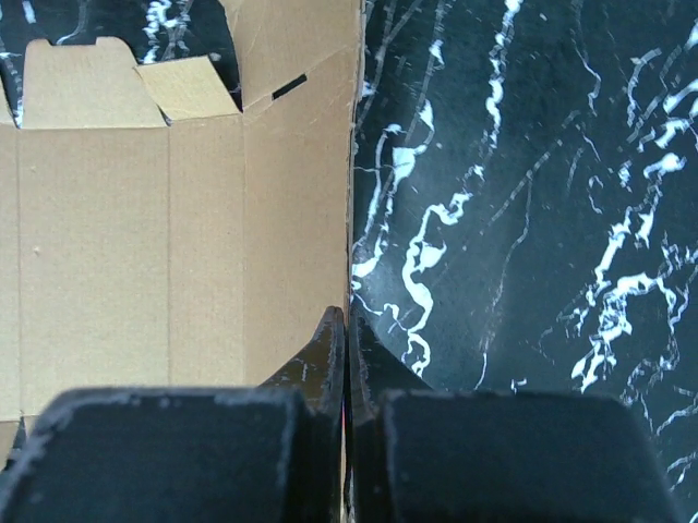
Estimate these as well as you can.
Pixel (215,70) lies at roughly 24 centimeters from the camera.
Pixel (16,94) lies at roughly 25 centimeters from the camera.
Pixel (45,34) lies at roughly 24 centimeters from the camera.
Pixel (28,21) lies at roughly 23 centimeters from the camera.
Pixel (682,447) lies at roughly 32 centimeters from the camera.
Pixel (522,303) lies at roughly 29 centimeters from the camera.
